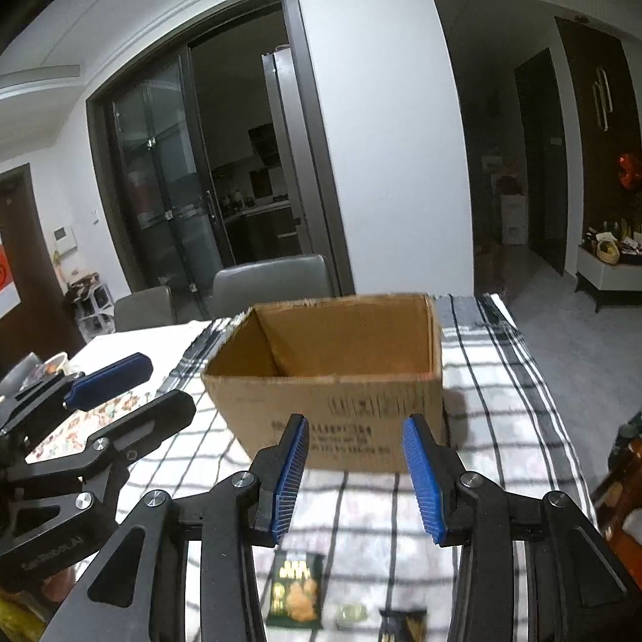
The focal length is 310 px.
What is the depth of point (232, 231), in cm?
325.9
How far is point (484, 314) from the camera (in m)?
0.568
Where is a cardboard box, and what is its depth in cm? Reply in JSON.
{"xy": [355, 364], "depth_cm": 41.6}
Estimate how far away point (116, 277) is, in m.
1.646
